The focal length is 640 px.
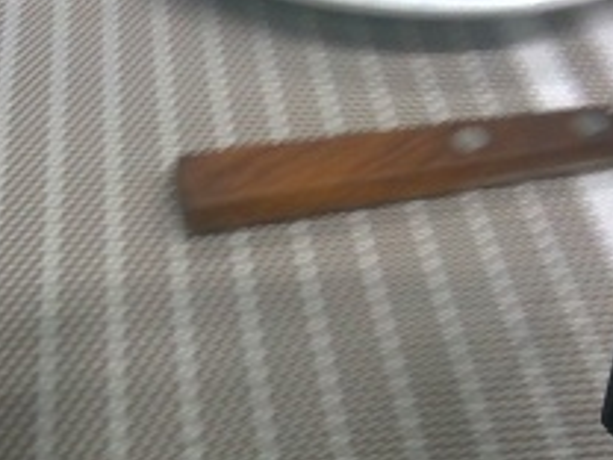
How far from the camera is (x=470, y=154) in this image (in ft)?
0.474

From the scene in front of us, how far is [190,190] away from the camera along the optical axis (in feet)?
0.430

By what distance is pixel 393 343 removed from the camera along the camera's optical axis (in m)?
0.122

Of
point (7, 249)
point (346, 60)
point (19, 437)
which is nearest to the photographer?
point (19, 437)

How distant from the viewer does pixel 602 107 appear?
16.2 cm

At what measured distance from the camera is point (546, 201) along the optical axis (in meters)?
0.145

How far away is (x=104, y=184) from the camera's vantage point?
0.136m

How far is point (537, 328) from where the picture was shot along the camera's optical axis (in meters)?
0.127

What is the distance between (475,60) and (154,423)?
0.391 ft

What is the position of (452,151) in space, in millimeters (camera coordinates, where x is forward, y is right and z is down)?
(144, 31, -17)

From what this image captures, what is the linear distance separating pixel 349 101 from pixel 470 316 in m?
0.060

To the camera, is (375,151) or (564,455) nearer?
(564,455)

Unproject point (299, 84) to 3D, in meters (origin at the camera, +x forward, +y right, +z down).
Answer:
(0.158, -0.002, -0.035)

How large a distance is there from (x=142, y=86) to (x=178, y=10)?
0.029 meters

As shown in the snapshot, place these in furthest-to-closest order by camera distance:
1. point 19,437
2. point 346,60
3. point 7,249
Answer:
point 346,60 > point 7,249 > point 19,437

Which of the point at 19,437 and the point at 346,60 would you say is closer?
the point at 19,437

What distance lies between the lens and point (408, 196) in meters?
0.140

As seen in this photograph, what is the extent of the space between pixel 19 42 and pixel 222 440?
0.373 feet

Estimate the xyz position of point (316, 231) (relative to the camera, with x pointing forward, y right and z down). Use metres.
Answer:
(0.134, 0.002, 0.000)

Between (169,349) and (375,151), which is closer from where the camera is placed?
(169,349)

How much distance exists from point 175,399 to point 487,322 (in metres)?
0.061

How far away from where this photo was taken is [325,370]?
0.384 ft

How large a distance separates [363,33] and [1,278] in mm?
108
